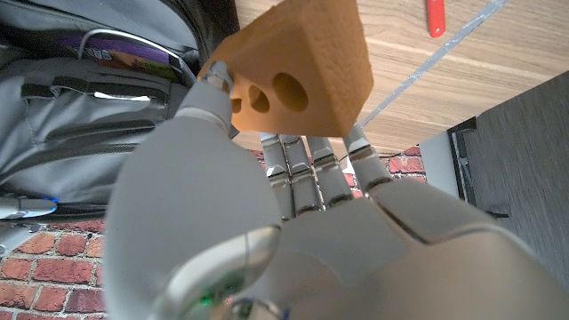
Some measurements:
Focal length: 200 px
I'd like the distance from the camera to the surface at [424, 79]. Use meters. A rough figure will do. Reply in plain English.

Looking through the camera, the surface at [424, 79] is about 0.36 m away.

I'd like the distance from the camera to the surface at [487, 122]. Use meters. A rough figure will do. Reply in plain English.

Looking through the camera, the surface at [487, 122] is about 1.52 m away.

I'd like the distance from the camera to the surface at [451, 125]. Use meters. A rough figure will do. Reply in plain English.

Looking through the camera, the surface at [451, 125] is about 0.49 m away.

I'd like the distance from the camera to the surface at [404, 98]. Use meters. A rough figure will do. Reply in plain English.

Looking through the camera, the surface at [404, 98] is about 0.41 m away.

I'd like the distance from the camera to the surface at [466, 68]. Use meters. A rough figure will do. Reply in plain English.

Looking through the camera, the surface at [466, 68] is about 0.33 m away.

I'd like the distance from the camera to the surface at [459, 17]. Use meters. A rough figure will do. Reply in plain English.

Looking through the camera, the surface at [459, 17] is about 0.26 m away.

